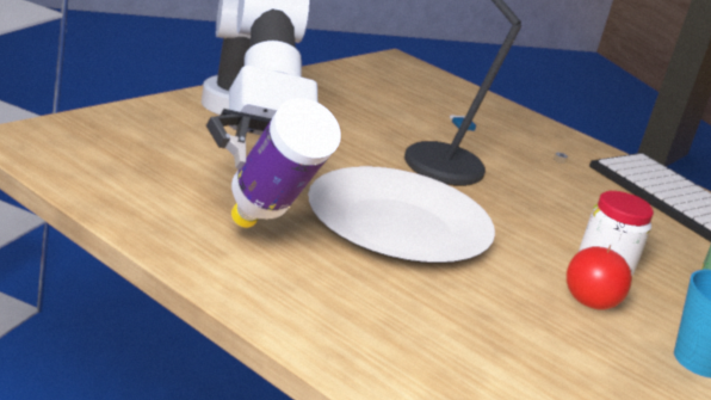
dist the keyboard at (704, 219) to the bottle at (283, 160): 74.0 cm
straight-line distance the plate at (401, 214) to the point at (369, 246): 13.5 cm
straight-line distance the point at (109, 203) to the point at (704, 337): 67.6 cm
